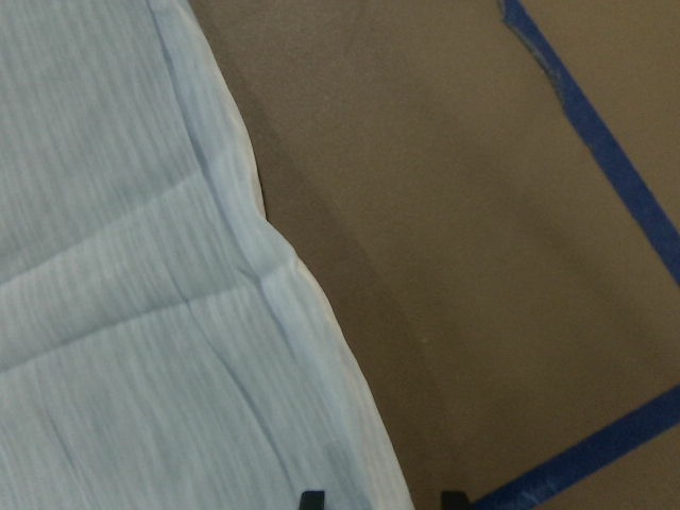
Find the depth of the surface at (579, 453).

Looks like 15.9 cm.

